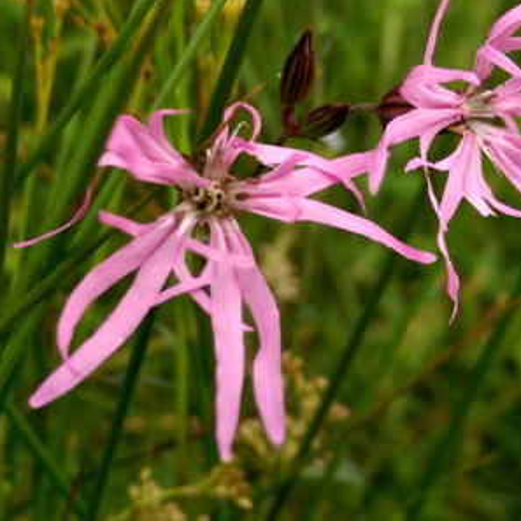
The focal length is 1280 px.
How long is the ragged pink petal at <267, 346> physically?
21 mm.
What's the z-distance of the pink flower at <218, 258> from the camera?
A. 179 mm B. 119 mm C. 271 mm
B
